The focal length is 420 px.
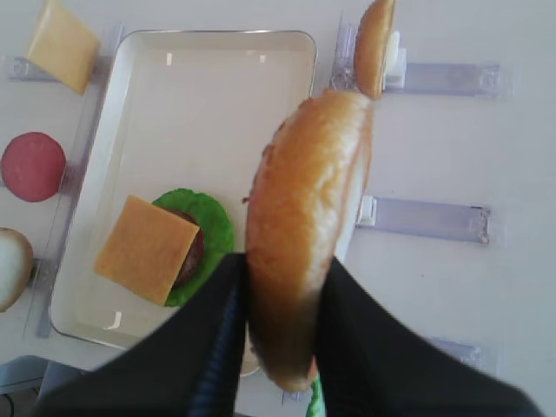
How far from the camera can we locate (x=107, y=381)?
0.061 metres

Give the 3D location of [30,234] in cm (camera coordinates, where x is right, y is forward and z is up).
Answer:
(-30.5, 52.2, -4.9)

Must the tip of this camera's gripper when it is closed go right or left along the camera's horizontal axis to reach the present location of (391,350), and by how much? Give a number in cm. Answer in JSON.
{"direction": "right", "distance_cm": 1.9}

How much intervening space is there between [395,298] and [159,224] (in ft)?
0.789

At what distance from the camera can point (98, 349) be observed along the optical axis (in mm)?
472

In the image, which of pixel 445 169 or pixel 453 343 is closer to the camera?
pixel 453 343

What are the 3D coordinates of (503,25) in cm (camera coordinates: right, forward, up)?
(22.5, 43.2, 17.2)

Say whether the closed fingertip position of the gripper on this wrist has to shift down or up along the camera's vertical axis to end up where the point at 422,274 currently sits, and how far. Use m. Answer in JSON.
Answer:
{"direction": "down", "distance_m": 0.049}

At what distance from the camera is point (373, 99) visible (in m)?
0.419

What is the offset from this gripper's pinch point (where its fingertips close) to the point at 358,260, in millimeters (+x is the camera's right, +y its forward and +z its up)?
(77, 296, -39)

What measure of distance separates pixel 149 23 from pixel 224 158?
0.221 metres

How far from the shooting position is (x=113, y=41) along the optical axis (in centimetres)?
55.8

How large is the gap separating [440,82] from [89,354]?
476 millimetres

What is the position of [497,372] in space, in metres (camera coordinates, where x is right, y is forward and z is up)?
(0.186, 0.368, -0.152)

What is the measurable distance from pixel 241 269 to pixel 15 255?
18.79 inches

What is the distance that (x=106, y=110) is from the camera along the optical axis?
1.668ft

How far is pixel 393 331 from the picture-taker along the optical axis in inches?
3.09

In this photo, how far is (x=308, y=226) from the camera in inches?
4.07

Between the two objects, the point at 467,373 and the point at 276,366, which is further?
the point at 276,366

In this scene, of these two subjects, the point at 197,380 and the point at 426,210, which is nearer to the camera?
the point at 197,380

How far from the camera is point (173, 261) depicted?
413 mm

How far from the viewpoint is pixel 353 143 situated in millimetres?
112

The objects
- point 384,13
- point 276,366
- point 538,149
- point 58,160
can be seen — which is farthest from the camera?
point 58,160

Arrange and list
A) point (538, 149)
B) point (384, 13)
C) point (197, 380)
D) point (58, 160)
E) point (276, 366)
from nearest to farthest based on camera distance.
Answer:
point (197, 380)
point (276, 366)
point (384, 13)
point (538, 149)
point (58, 160)

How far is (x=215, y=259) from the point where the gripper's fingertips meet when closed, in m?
0.319

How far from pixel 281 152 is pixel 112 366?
0.065m

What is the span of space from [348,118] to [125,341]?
420 mm
